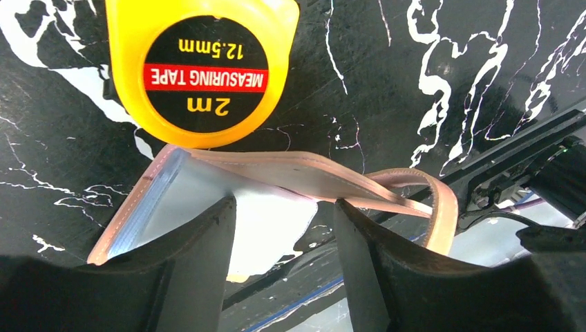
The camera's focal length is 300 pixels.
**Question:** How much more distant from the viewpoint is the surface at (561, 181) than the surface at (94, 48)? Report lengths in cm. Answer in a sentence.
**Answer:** The surface at (561, 181) sits deeper in the scene than the surface at (94, 48), by 19 centimeters.

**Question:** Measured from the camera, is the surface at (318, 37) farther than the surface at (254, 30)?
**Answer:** yes

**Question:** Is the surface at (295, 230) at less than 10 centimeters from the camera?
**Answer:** no

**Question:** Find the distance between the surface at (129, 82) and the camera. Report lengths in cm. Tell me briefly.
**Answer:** The camera depth at the surface at (129, 82) is 9 centimeters.

